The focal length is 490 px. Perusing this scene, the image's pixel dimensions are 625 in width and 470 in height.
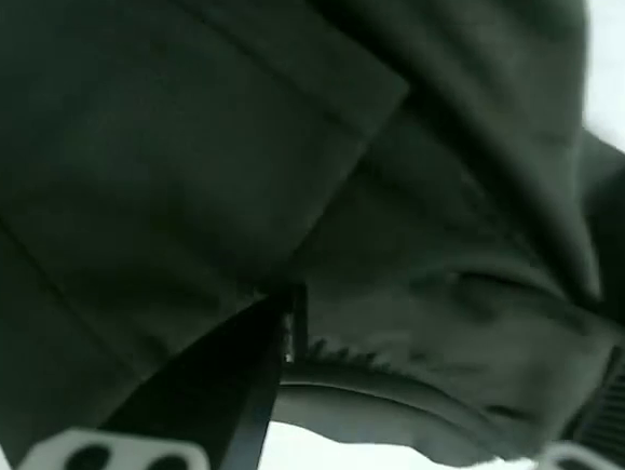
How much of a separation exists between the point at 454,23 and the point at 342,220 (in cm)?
6.1

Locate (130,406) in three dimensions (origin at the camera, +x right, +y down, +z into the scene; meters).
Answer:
(-0.032, 0.030, 0.087)

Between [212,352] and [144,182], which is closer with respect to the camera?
[212,352]

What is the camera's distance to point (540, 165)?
0.445ft

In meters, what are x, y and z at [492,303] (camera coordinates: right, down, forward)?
(0.056, 0.021, 0.149)

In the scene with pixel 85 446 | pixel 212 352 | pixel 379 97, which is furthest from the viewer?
pixel 379 97

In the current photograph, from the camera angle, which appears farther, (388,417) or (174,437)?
(388,417)

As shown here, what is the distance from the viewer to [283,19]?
12.8cm

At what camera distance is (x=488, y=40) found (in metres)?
0.126

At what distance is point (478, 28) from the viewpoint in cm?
12.5

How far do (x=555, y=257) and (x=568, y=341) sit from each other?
0.027 m

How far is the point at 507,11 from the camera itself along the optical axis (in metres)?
0.125

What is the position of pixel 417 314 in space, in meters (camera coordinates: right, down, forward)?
(0.032, 0.025, 0.150)

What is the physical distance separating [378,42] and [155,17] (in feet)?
0.191

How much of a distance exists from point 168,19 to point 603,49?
118mm

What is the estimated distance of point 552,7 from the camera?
125 mm

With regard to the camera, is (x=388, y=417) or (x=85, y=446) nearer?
(x=85, y=446)

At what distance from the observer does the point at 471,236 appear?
5.69 inches

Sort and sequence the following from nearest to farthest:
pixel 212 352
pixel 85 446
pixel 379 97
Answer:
1. pixel 85 446
2. pixel 212 352
3. pixel 379 97

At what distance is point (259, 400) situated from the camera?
100 mm

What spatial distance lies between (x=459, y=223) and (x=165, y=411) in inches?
3.79

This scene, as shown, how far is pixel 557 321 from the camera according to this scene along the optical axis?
5.91 inches

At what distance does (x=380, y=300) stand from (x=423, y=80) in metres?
0.065
